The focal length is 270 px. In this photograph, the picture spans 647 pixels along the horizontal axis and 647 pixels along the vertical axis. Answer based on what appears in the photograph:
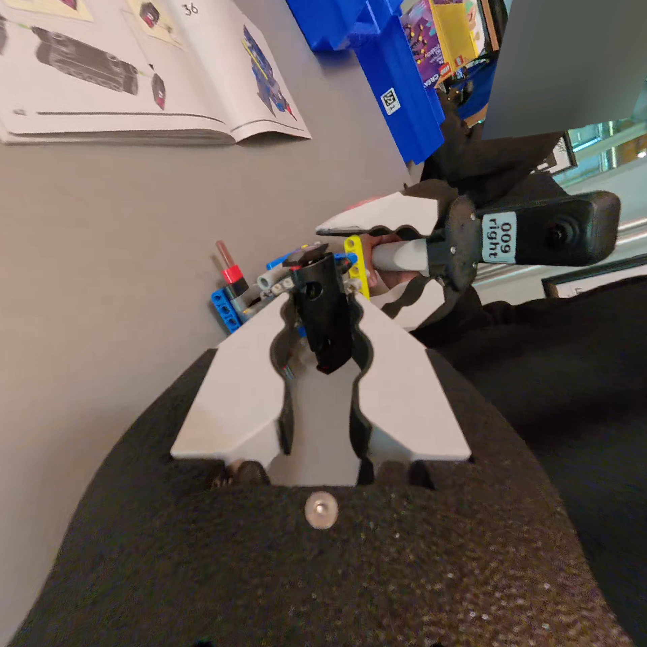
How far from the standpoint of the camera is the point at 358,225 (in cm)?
15.3

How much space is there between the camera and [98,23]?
139mm

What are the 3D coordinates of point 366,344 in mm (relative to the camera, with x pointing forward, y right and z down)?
(100, 16, 8)

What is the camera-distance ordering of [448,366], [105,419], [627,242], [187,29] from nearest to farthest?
[448,366] < [105,419] < [187,29] < [627,242]

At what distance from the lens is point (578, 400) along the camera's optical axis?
0.209 meters

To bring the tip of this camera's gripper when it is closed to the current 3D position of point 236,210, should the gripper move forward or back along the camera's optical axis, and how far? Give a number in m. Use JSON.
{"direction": "forward", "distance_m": 0.046}

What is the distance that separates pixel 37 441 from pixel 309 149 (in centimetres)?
31.8

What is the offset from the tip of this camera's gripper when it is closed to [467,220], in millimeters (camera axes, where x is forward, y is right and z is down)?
(65, 115, -68)

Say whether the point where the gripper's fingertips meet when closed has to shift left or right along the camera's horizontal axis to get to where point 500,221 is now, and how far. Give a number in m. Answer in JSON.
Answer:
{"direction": "right", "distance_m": 0.139}

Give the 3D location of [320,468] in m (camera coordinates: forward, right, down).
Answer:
(0.204, -0.002, 0.109)

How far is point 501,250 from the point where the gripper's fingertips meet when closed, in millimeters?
165

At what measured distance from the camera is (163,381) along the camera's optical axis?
5.39 inches

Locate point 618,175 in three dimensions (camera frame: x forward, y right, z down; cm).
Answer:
(279.0, 302.9, -152.2)

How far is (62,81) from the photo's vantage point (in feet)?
0.414

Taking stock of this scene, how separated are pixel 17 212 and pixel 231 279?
8.6 cm

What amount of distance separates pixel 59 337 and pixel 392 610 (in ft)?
0.470

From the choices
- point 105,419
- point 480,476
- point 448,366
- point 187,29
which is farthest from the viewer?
point 187,29

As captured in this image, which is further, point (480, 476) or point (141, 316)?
point (141, 316)

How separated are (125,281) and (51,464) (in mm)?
81

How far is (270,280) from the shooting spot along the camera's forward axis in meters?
0.133

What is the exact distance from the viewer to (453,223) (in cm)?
20.5

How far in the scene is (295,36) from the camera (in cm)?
33.1

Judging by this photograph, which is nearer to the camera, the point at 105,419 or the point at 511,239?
the point at 105,419

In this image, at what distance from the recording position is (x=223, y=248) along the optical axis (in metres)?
0.166

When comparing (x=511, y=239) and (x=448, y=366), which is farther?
(x=511, y=239)

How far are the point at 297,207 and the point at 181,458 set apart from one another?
0.787 feet

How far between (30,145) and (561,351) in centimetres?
37.3
